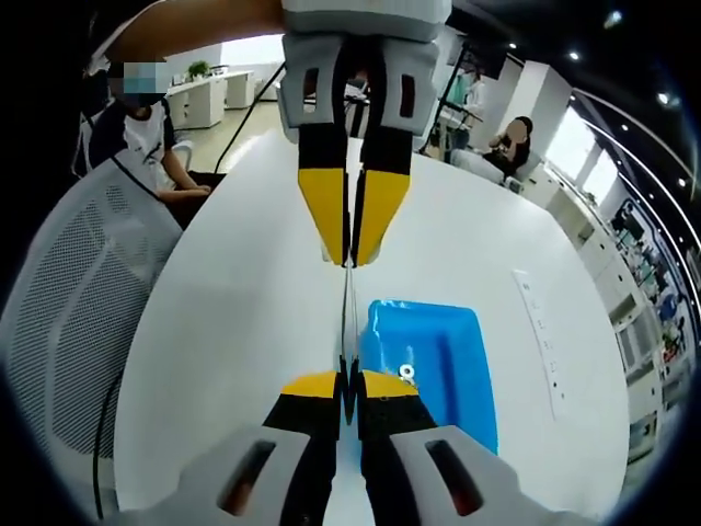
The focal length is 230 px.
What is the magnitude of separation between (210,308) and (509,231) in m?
0.627

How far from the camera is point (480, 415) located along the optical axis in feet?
0.543

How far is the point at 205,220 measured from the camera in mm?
293

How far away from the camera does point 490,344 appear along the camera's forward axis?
0.265 m

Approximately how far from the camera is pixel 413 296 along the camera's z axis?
11.43 inches

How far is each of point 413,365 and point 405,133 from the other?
21.8cm

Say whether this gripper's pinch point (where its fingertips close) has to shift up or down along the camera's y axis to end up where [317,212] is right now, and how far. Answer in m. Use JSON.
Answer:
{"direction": "up", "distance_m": 0.086}

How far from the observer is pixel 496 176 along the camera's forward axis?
5.290 ft

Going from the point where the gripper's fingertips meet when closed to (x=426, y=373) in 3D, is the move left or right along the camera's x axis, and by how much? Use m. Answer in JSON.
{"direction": "right", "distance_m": 0.075}

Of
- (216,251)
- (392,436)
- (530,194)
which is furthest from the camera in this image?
(530,194)

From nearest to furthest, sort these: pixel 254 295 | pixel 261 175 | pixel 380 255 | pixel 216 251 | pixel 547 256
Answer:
1. pixel 254 295
2. pixel 216 251
3. pixel 380 255
4. pixel 261 175
5. pixel 547 256

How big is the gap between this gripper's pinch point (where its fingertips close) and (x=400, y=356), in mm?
119

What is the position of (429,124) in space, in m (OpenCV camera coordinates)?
(0.037, -0.069, 0.092)

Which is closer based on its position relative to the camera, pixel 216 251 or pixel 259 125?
pixel 216 251

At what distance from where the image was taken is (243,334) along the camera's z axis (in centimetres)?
21.0

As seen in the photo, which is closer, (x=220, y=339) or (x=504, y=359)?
(x=220, y=339)

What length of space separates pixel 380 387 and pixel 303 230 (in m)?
0.267

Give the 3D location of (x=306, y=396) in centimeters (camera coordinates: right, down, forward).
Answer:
(-1.9, 5.1, 8.1)

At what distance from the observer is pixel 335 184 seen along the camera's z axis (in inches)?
3.76

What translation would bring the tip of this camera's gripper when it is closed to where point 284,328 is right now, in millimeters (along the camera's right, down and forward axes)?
(-75, 1, 101)

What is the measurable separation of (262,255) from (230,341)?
11.8cm

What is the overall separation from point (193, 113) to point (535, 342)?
382.7 centimetres

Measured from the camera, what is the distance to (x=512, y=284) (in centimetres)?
35.6

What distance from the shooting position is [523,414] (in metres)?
0.200

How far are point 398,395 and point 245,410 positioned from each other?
162mm

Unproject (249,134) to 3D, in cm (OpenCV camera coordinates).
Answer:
(-124.1, -159.2, 222.9)
